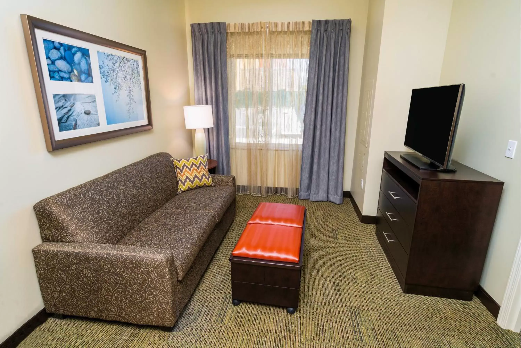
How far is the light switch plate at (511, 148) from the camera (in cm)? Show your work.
Edges: (513, 140), (508, 158)
True size ≈ 11.7 cm
Size in the image = √((513 − 508)² + (158 − 140)²) = 19 px
Focal length ≈ 270 px
Depth = focal length × true size / size in the image = 270 × 11.7 / 19 = 166.3 cm
